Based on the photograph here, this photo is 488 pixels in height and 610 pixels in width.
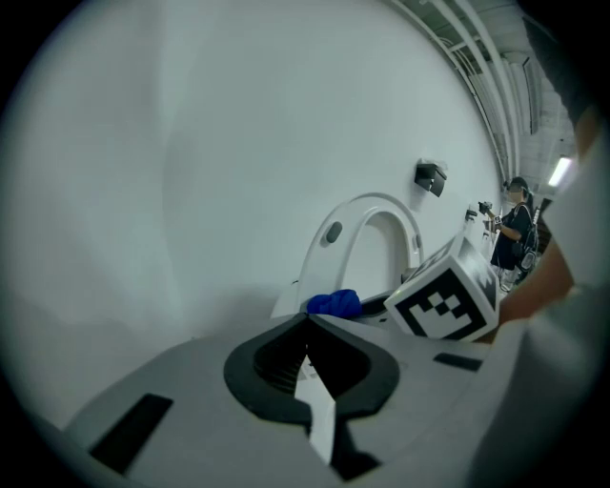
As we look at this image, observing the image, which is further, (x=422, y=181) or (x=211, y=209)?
(x=422, y=181)

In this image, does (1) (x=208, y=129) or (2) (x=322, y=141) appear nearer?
(1) (x=208, y=129)

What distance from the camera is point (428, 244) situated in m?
0.823

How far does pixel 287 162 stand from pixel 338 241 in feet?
1.133

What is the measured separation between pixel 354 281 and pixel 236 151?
0.494 metres

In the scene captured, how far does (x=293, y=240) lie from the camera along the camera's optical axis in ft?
1.745

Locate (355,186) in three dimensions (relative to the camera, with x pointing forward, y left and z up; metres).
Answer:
(0.533, -0.202, 0.228)

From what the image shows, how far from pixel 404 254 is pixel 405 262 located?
0.022 meters

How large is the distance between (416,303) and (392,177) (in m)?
0.671

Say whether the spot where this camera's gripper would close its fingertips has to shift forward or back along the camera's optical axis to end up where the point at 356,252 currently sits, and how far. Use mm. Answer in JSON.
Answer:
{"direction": "forward", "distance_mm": 163}

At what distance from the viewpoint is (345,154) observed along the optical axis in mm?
479

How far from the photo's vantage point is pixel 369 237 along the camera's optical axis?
278 millimetres

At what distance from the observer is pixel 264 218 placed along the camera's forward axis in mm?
476

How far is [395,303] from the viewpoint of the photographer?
0.335 feet

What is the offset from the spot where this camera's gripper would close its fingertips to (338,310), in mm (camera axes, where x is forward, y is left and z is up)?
(82, -40, -42)

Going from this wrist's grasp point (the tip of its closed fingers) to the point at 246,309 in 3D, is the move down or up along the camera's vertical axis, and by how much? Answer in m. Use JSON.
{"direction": "down", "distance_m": 0.233}

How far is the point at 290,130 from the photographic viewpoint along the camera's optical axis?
401mm

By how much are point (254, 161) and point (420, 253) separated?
56.0cm

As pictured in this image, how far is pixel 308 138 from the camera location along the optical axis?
0.426 m

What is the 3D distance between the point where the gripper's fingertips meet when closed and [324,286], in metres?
0.141

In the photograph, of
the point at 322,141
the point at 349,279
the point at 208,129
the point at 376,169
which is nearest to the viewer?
the point at 349,279

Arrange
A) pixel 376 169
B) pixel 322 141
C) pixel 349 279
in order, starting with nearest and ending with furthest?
pixel 349 279
pixel 322 141
pixel 376 169

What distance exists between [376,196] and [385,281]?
0.676ft

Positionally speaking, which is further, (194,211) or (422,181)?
(422,181)

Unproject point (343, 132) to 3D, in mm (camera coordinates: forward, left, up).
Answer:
(447, -143, 416)

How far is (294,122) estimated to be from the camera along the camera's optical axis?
1.296ft

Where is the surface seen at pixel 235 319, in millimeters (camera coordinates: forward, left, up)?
(573, 314, -347)
